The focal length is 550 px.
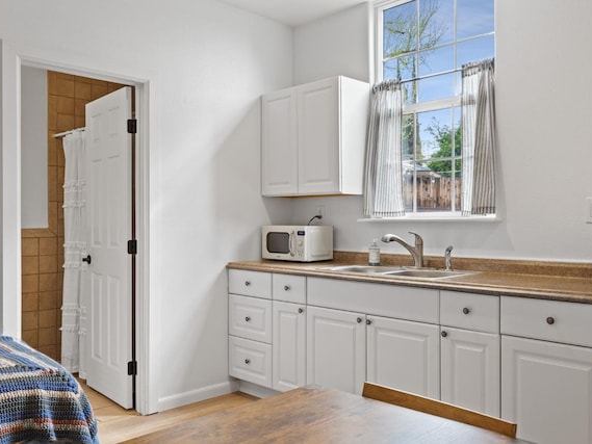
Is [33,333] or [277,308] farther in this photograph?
[33,333]

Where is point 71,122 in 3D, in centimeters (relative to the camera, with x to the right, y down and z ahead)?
(-185, -82, 456)

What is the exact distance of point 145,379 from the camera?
3.44 m

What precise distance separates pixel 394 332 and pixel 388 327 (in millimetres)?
42

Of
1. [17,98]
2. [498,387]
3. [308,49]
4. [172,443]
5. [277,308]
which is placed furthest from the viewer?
[308,49]

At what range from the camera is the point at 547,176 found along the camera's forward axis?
2899mm

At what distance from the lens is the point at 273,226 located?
3944 millimetres

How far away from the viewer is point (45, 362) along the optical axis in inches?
70.5

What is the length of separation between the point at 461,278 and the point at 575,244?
2.02 ft

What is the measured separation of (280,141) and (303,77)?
24.8 inches

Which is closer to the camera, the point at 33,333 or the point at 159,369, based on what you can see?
the point at 159,369

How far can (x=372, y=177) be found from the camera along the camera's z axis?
3660 mm

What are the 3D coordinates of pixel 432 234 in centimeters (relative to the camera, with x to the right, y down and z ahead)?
(85, 8, 341)

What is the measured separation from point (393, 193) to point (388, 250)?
0.38 m

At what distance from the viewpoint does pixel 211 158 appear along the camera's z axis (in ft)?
12.3

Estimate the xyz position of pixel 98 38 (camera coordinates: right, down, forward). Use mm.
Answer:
(-1139, -1056, 3187)

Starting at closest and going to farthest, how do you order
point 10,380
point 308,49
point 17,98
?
point 10,380 → point 17,98 → point 308,49

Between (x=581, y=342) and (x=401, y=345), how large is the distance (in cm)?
86

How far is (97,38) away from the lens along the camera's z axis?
125 inches

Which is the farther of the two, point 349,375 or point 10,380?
point 349,375

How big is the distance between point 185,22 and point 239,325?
205cm

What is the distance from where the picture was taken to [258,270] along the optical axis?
3.59 m

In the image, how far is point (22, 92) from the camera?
432 centimetres
